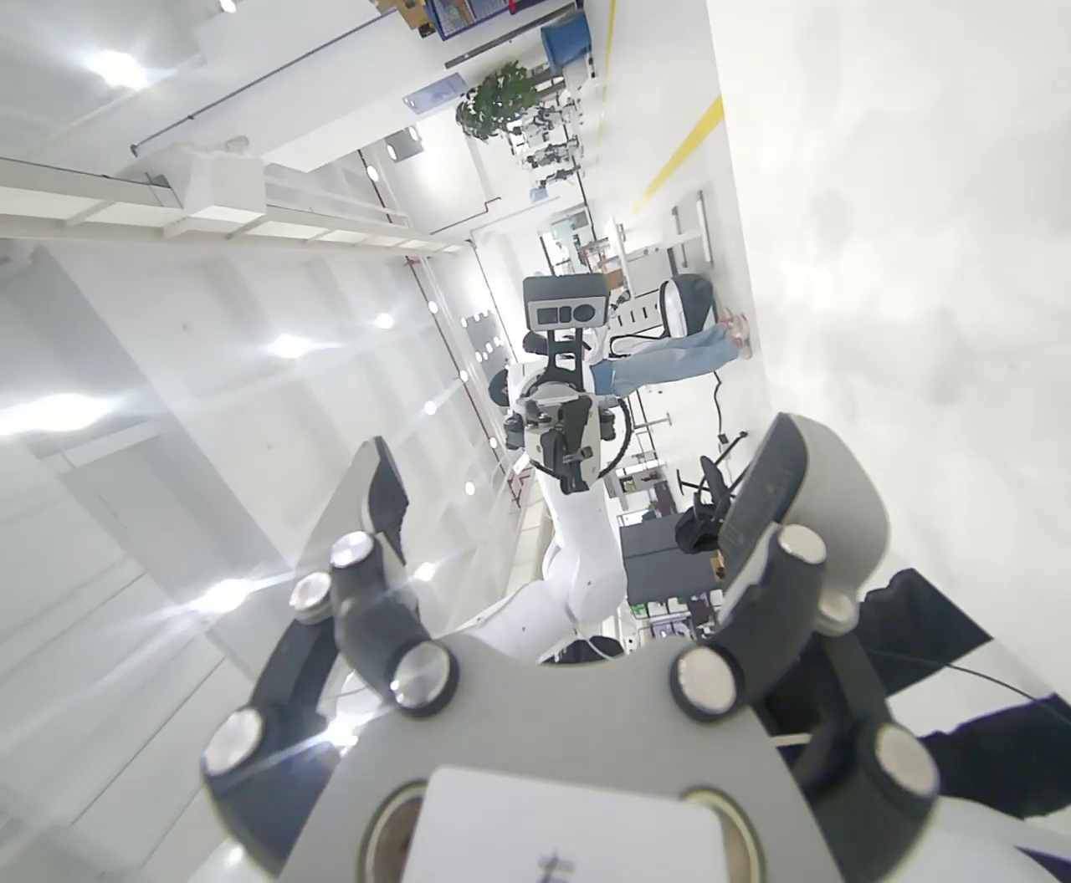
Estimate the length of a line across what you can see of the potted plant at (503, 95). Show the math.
Real span ≈ 99.5 cm
Edges: (463, 128), (533, 73)
Span in the image = √((533 − 463)² + (128 − 73)²) = 89 px
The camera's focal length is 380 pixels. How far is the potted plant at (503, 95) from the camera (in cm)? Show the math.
Distance = focal length × real span ÷ span in the image = 380 × 99.5 ÷ 89 = 424.8 cm
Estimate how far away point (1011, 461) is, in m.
0.19
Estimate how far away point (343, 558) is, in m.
0.08
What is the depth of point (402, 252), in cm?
612.3
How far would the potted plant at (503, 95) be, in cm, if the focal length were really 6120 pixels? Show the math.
Distance = focal length × real span ÷ span in the image = 6120 × 99.5 ÷ 89 = 6842.0 cm
